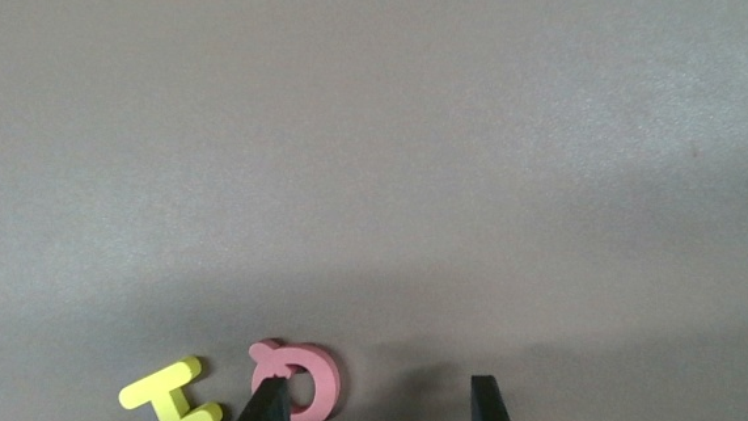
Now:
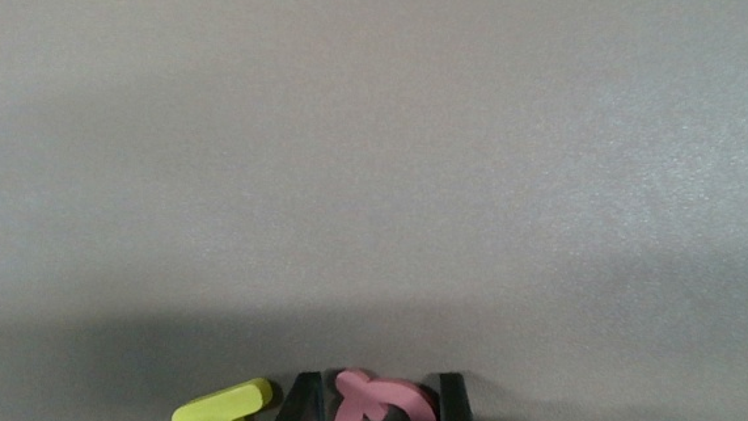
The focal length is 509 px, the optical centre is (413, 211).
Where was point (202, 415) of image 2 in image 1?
[144, 390]
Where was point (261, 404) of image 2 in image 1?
[190, 377]
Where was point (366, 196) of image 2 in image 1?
[260, 196]
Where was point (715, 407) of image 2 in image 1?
[549, 338]
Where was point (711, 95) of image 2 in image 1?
[534, 87]
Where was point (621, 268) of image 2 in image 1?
[471, 237]
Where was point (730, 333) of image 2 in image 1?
[558, 280]
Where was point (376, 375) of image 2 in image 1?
[285, 342]
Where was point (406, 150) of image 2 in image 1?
[289, 155]
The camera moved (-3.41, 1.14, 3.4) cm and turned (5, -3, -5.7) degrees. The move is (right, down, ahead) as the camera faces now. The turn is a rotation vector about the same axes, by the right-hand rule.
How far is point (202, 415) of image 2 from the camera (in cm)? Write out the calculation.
Match in image 1: (144, 390)
Lens distortion: small
Corrected for the turn = (144, 390) rotated by (-5, 3, 5.7) degrees = (151, 409)
Parallax in x = 151 − 202 = -51 px
Pixels from centre = 151 − 413 = -262 px
Depth = (focal length × move right − pixels from centre × move ahead) ÷ parallax = (509 × (-3.41) − (-262) × 3.4) ÷ (-51) = (-1735.69 − (-890.8)) ÷ (-51) = -844.89 ÷ (-51) = 16.6 cm
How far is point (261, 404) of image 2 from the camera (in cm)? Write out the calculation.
Match in image 1: (190, 377)
Lens distortion: small
Corrected for the turn = (190, 377) rotated by (-5, 3, 5.7) degrees = (197, 401)
Parallax in x = 197 − 261 = -64 px
Pixels from centre = 197 − 413 = -216 px
Depth = (focal length × move right − pixels from centre × move ahead) ÷ parallax = (509 × (-3.41) − (-216) × 3.4) ÷ (-64) = (-1735.69 − (-734.4)) ÷ (-64) = -1001.29 ÷ (-64) = 15.6 cm
